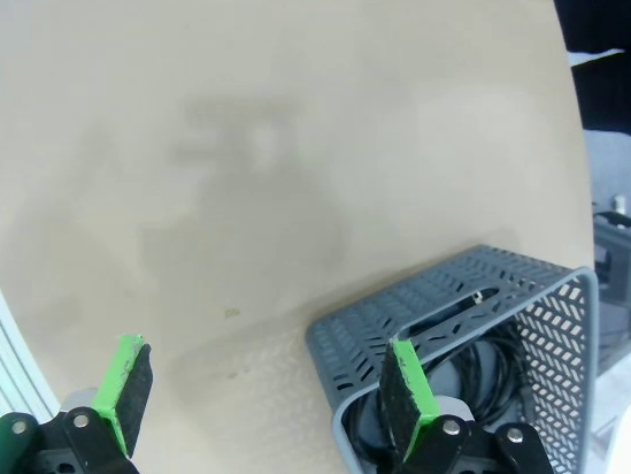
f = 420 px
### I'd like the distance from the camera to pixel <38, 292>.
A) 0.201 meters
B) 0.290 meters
B)

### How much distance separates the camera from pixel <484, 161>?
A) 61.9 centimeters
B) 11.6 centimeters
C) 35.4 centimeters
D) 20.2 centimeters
C)

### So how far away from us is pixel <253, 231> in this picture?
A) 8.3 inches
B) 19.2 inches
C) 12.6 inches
C)

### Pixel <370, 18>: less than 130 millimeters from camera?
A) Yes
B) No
B)

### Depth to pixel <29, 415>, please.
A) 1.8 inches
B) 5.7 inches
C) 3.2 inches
C)

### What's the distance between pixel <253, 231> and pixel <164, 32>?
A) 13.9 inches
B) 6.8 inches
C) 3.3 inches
B)

